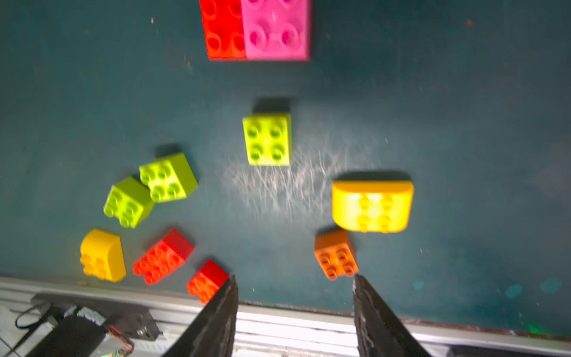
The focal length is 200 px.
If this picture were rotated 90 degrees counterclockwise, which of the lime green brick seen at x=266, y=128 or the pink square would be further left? The pink square
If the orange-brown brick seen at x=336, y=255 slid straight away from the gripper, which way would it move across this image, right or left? Right
